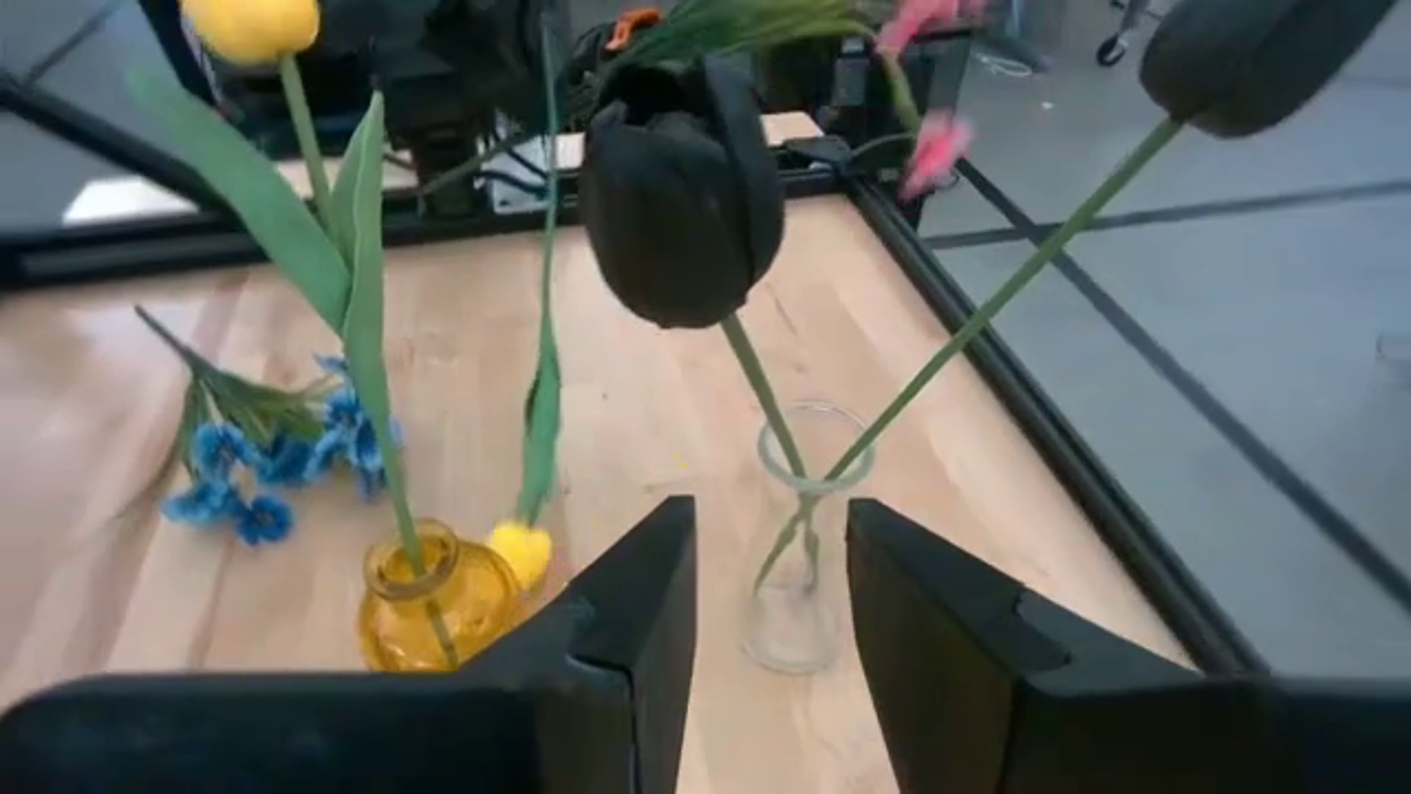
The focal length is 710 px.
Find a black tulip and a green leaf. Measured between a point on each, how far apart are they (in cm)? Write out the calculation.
Black tulip: pixel (677, 177), depth ≈ 19.0 cm
Green leaf: pixel (217, 153), depth ≈ 19.5 cm
Gap in the image plane ≈ 12.8 cm
Depth gap = 19.5 − 19.0 = 0.5 cm
Total distance = √(gap in the image plane² + depth gap²) = √(12.8² + 0.5²) = 12.8 cm
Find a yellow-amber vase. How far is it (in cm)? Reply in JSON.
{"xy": [433, 616], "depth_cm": 26.6}
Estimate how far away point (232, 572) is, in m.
0.394
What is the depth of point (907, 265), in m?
0.590
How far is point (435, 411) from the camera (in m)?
0.483
